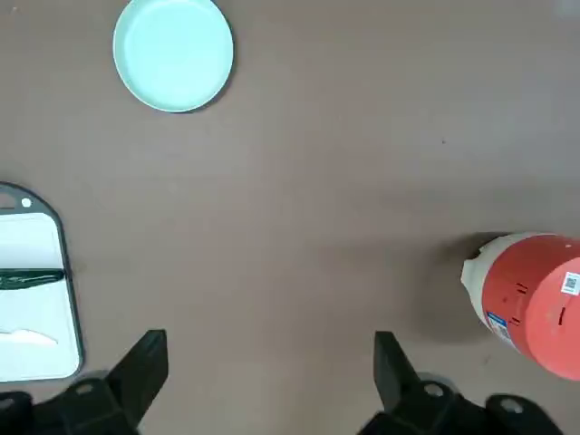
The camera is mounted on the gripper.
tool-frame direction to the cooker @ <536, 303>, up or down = Down.
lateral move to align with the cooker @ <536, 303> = Right: 11.9 in.
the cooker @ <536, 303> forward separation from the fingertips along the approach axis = 10.5 in.
